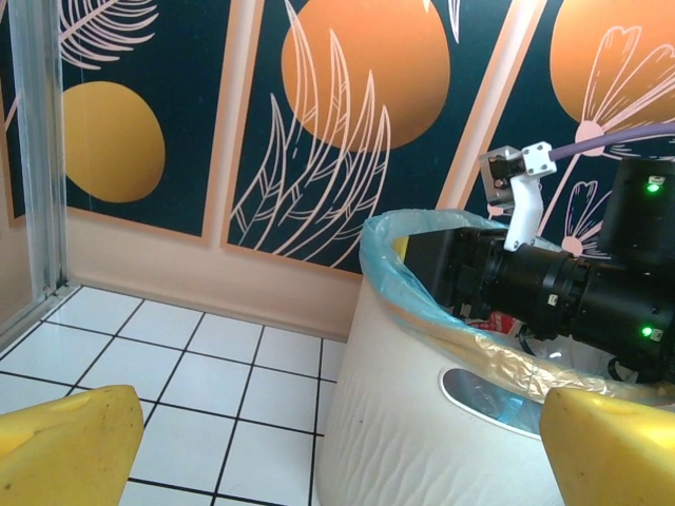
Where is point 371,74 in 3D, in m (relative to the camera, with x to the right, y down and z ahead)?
(0.050, -0.247, 0.567)

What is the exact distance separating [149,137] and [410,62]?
15.31 inches

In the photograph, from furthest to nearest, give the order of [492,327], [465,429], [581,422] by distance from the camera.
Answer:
1. [492,327]
2. [465,429]
3. [581,422]

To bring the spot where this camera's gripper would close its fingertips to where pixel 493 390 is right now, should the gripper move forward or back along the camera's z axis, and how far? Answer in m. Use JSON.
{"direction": "forward", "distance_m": 0.168}

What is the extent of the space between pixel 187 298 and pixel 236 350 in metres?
0.159

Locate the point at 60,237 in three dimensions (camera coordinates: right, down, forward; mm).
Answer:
(-447, -29, 673)

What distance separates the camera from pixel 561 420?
87mm

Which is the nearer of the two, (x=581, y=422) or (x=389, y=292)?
(x=581, y=422)

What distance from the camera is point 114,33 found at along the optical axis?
0.552m

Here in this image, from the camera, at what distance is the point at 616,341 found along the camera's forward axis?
259 mm

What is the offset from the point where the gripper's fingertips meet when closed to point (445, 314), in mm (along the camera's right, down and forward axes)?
(69, 4, 172)

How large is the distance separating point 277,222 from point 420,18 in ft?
1.147

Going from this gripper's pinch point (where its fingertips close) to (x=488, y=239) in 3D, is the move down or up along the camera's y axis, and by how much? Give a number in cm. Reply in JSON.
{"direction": "up", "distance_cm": 4.5}

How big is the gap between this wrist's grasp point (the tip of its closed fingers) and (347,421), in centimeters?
28.8

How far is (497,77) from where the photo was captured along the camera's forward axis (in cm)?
56.5

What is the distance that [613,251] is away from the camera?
0.833 ft

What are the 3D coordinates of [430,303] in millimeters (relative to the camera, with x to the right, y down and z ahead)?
(63, 31, 275)

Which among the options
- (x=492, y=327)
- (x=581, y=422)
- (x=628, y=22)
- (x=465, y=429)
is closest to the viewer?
(x=581, y=422)

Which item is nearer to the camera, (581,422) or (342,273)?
(581,422)

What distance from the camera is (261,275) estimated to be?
2.317 feet

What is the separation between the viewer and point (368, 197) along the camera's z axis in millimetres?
643

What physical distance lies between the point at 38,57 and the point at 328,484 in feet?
2.090

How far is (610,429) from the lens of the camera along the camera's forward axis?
72 mm

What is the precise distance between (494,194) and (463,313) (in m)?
0.091

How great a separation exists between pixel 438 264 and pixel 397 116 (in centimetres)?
34.0

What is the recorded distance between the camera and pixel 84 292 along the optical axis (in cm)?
65.9

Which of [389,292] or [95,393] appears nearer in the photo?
[95,393]
